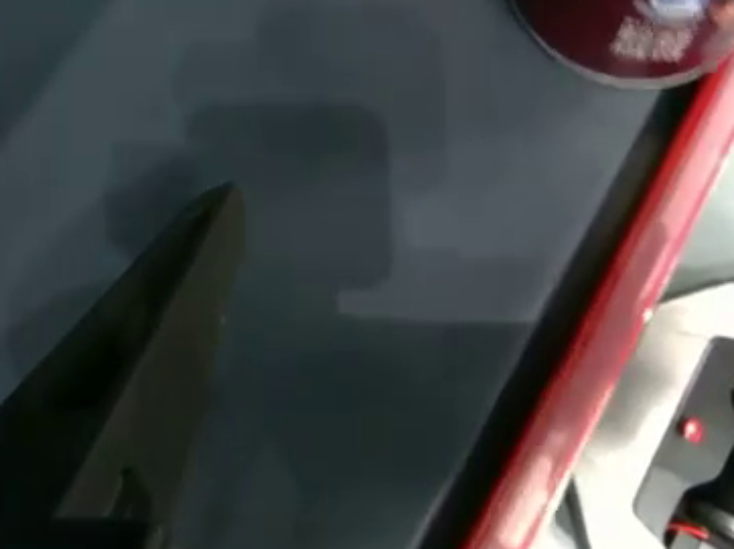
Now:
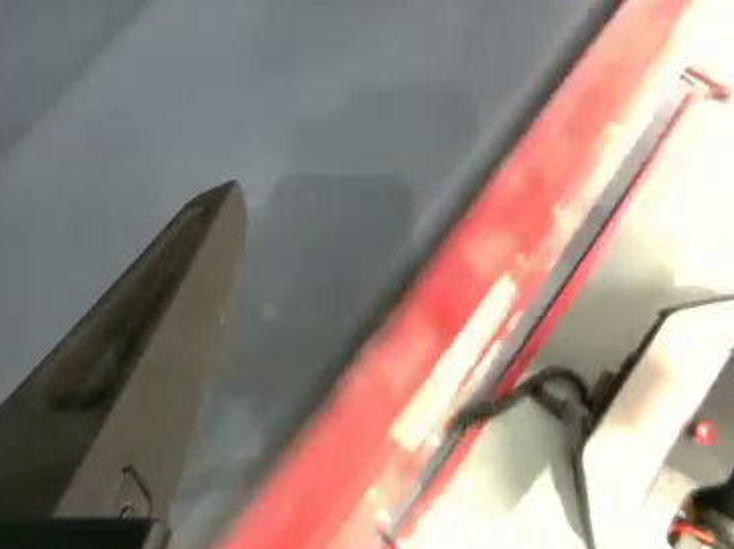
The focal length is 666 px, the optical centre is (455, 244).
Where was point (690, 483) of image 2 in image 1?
[682, 482]
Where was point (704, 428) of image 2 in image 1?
[692, 425]
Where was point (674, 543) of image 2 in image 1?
[669, 543]
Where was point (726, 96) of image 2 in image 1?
hidden
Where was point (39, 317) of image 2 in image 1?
out of view
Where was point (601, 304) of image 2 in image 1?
hidden
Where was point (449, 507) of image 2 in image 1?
hidden
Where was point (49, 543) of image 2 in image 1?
on the gripper
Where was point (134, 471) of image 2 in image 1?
on the gripper
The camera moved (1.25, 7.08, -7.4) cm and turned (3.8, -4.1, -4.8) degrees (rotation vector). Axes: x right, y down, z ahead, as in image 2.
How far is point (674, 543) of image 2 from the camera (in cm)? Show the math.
Same point in image 1: (669, 543)
Lens distortion: small
Corrected for the turn = (669, 543) rotated by (-3.8, 4.1, 4.8) degrees = (702, 626)
Disparity in y = 626 - 543 = 83 px
Pixels from centre = 626 - 244 = 382 px
Depth = (focal length × move down - pixels from centre × move ahead) / disparity = (666 × 7.08 - 382 × (-7.4)) / 83 = (4715.28 - (-2826.8)) / 83 = 7542.08 / 83 = 90.9 cm
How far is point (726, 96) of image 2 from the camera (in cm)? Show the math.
Same point in image 1: hidden, so can't triangulate
Depth by eye ≈ 120.5 cm
